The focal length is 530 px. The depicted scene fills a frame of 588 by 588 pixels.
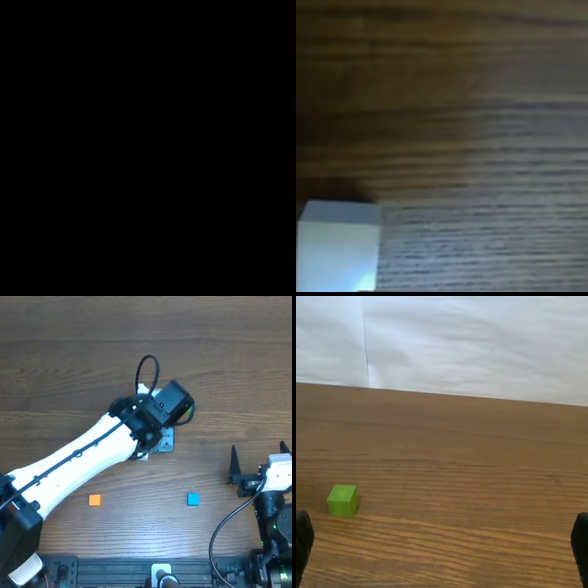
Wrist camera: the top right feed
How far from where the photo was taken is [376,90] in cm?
18.6

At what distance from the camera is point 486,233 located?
0.652ft

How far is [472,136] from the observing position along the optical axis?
0.193m

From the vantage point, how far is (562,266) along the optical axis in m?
0.205

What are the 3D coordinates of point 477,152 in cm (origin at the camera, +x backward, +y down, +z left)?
(-19.4, 0.3, -1.3)

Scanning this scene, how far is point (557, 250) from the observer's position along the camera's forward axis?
0.203m

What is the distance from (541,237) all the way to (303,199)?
90 millimetres

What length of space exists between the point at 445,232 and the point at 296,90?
0.244 ft

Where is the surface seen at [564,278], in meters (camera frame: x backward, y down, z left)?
(-0.205, 0.051, -0.047)

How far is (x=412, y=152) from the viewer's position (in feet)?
0.626

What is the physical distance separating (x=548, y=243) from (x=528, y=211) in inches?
0.60

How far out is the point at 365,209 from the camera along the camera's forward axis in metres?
0.184

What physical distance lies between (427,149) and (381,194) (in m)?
0.023

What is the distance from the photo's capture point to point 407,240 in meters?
0.195

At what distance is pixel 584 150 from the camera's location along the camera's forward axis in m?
0.199

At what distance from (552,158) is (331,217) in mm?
84

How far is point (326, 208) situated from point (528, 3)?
0.329ft

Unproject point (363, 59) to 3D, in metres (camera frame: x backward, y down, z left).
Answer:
(-0.184, -0.030, 0.027)
